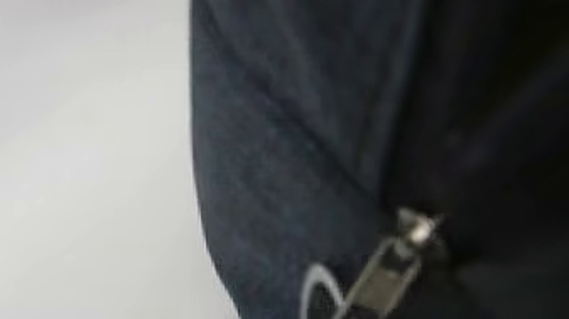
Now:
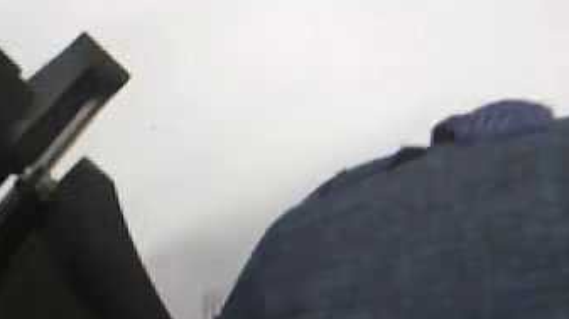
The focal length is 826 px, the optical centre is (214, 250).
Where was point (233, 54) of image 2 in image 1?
out of view
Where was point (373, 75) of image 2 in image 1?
out of view
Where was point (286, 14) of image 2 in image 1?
out of view
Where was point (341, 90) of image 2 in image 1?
out of view
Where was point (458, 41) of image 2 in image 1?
out of view
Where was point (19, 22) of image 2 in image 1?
out of view
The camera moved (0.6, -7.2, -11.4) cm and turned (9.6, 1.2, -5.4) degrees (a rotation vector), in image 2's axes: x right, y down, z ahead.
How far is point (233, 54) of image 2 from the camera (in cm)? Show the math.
In image 1: out of view, so can't triangulate
Depth by eye ≈ 49.0 cm
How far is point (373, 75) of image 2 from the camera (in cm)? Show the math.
In image 1: out of view, so can't triangulate
Depth by eye ≈ 47.7 cm
